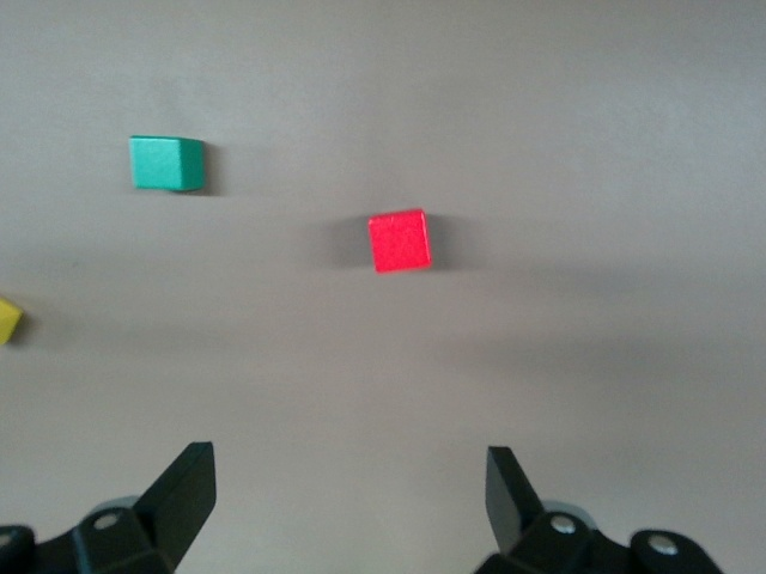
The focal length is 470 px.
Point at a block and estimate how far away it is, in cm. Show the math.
Location: (165, 162)
Opposite edges: (132, 163), (204, 163)
Apparent span = 204 − 132 = 72 px
Actual span ≈ 6.7 cm
Distance from the camera = focal length × actual span ÷ apparent span = 470 × 6.7 ÷ 72 = 43.7 cm
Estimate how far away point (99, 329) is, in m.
0.542
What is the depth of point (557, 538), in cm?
10.0
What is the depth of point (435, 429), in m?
0.551
